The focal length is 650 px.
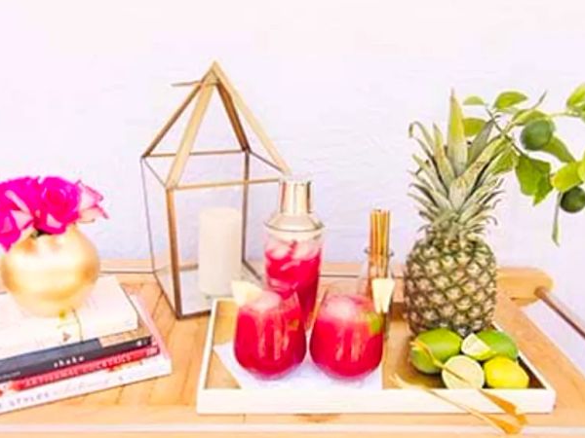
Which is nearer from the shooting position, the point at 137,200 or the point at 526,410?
the point at 526,410

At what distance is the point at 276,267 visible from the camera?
88 centimetres

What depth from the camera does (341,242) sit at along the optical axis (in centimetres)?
117

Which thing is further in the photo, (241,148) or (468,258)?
(241,148)

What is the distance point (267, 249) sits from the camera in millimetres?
886

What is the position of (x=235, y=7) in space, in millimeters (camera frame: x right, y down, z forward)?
(-93, -347, 1063)

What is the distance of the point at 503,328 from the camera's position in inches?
37.0

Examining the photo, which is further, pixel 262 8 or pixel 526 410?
pixel 262 8

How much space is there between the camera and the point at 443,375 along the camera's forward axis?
2.51 ft

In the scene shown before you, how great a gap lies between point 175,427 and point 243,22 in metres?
0.66

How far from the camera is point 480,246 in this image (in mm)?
851

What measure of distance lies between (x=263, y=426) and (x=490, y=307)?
1.14 feet

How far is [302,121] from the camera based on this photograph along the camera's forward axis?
1114mm

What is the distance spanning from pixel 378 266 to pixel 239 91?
412 mm

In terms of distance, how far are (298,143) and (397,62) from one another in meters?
0.22

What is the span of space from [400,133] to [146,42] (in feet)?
1.49

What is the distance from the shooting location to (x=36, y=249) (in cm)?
79

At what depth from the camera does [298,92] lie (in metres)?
1.10

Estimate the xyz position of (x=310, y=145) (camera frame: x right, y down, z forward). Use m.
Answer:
(0.03, -0.13, 1.12)

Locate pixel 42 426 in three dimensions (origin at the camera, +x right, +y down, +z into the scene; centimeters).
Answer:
(-27, 22, 70)

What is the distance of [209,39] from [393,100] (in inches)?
12.8
